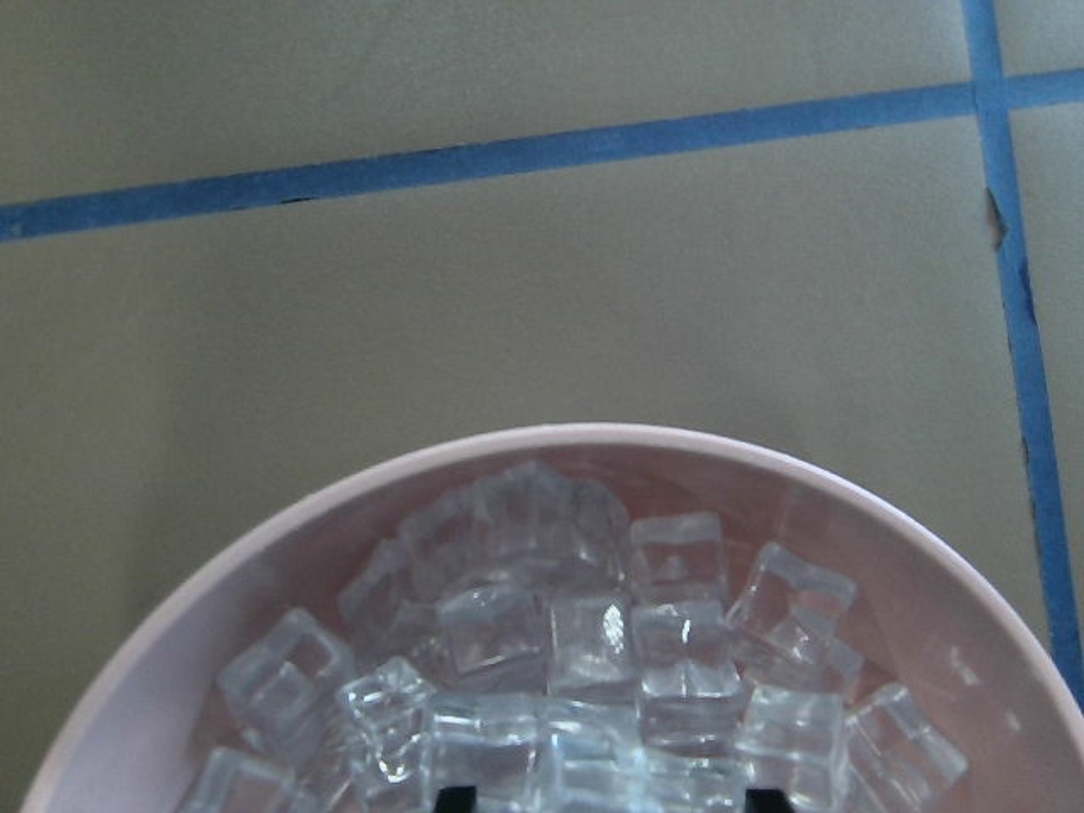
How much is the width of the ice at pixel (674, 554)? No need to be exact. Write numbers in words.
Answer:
Twenty-three millimetres.
